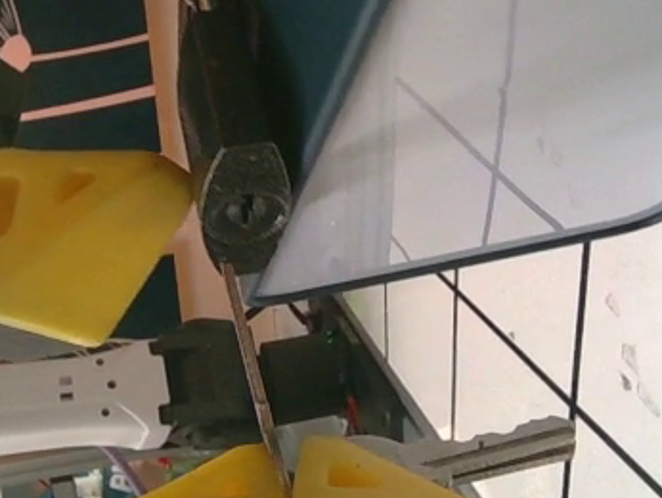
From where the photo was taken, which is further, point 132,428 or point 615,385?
point 132,428

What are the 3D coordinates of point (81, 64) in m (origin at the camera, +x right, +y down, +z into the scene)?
(-0.249, -0.184, 0.727)

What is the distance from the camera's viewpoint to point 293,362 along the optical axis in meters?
0.558

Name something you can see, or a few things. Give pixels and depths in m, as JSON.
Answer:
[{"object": "keyhole", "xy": [247, 205], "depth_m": 0.106}]

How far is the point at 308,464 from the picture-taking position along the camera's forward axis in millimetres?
83

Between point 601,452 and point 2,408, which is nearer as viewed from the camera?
point 601,452

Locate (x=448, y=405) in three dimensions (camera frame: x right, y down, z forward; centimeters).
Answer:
(6.2, 8.2, 41.2)

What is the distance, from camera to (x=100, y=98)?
29.35 inches

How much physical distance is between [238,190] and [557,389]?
0.743 feet

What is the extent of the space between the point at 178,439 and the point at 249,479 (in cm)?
45.6

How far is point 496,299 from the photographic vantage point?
1.103ft

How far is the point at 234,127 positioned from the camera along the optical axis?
0.332ft

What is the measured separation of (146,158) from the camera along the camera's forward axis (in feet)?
0.382

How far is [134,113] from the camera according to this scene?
29.94 inches

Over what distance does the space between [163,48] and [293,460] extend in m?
0.712

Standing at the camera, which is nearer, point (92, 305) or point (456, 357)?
point (92, 305)

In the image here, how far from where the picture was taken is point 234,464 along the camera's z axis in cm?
8.4

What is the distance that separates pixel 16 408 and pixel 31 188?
15.98 inches
